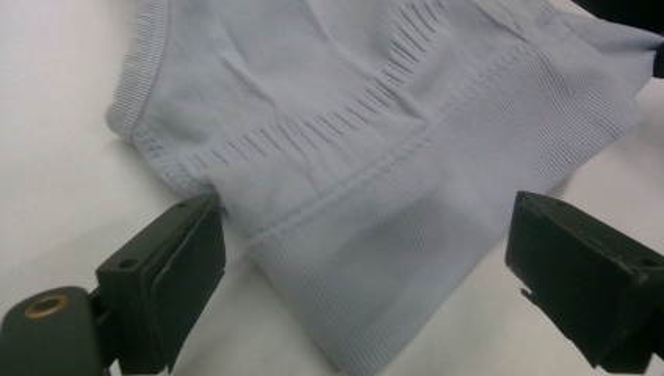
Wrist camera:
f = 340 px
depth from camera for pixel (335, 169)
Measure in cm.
11.6 cm
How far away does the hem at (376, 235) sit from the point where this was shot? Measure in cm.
11.3 cm
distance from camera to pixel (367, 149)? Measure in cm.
13.0 cm
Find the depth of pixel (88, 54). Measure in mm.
159 mm
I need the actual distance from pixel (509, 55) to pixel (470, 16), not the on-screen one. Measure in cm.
3.3 cm
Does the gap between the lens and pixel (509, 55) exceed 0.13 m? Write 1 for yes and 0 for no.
1
